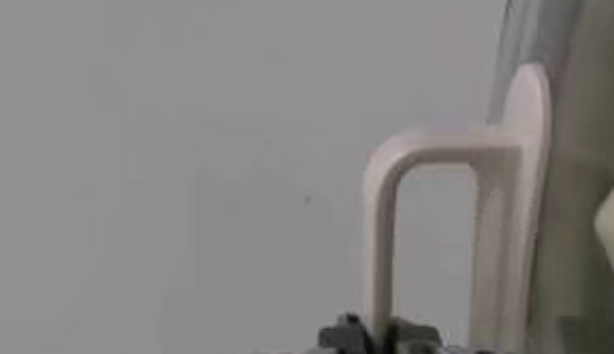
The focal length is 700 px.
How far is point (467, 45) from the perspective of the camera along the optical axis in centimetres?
49.6

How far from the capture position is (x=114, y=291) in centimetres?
54.7

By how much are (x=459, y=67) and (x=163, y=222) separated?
0.814ft

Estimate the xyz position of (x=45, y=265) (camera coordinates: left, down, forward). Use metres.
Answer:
(0.198, 0.067, 0.543)

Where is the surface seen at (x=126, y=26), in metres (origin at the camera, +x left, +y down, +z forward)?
(0.127, -0.106, 0.501)

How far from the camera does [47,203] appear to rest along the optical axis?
0.53 meters

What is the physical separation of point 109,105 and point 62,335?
0.612 ft

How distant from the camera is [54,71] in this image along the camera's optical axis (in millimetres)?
510

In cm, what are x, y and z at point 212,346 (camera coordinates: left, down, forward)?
(7.4, 13.3, 55.6)

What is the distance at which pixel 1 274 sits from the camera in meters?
0.55

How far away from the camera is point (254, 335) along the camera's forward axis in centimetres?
55.4

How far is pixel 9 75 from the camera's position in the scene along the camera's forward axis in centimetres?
51.2

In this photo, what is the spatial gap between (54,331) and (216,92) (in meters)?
0.23

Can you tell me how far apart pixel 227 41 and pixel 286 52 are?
0.04m

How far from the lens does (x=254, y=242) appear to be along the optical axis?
21.13 inches

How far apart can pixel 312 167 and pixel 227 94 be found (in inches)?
3.22

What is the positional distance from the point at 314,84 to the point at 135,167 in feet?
0.48

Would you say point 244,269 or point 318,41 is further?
point 244,269

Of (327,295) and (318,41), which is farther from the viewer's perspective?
(327,295)

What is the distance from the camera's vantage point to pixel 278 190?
20.75 inches
